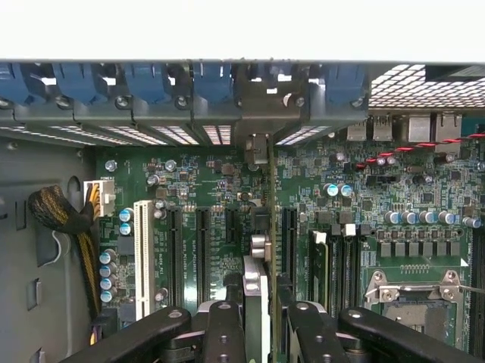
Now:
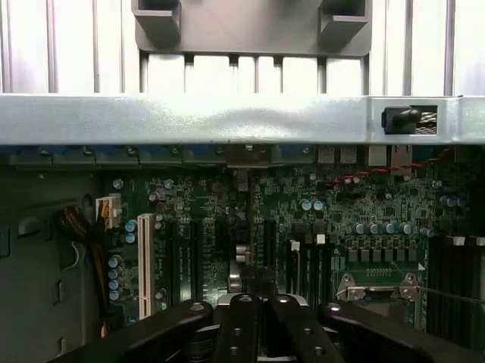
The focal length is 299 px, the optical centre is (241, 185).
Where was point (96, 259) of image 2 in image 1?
[85, 254]
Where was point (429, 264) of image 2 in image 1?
[473, 259]
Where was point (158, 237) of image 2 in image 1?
[159, 227]
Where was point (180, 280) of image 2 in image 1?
[184, 279]
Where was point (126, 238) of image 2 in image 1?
[121, 229]
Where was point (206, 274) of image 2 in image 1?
[214, 271]
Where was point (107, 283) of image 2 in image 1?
[98, 283]
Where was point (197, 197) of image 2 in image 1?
[204, 180]
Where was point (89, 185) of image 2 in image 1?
[76, 166]
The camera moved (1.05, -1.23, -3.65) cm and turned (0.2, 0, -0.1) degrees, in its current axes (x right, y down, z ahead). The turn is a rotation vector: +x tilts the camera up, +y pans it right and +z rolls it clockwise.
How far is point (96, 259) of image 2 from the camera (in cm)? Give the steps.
In image 1: (85, 254)
Lens distortion: small
Without the rotation = (85, 254) rotated by (-0.2, 0, 0.1) degrees = (85, 255)
Disparity in x = 85 - 96 = -11 px
Pixels from centre = 85 - 241 = -156 px
Depth = (focal length * move right - pixels from centre * move ahead) / disparity = (299 * 1.05 - (-156) * (-3.65)) / (-11) = (313.95 - 569.4) / (-11) = -255.45 / (-11) = 23.2 cm
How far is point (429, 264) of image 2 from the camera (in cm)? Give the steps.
In image 1: (473, 259)
Lens distortion: small
Without the rotation = (473, 259) rotated by (-0.2, 0, 0.1) degrees = (473, 261)
Disparity in x = 473 - 429 = 44 px
Pixels from centre = 473 - 241 = 232 px
Depth = (focal length * move right - pixels from centre * move ahead) / disparity = (299 * 1.05 - 232 * (-3.65)) / 44 = (313.95 - (-846.8)) / 44 = 1160.75 / 44 = 26.4 cm
